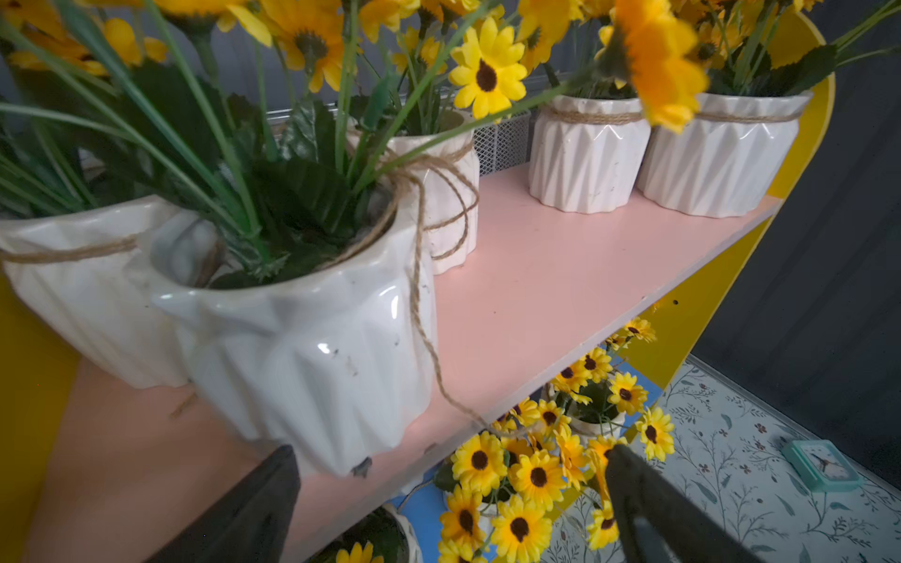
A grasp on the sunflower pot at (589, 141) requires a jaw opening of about 3.3 inches.
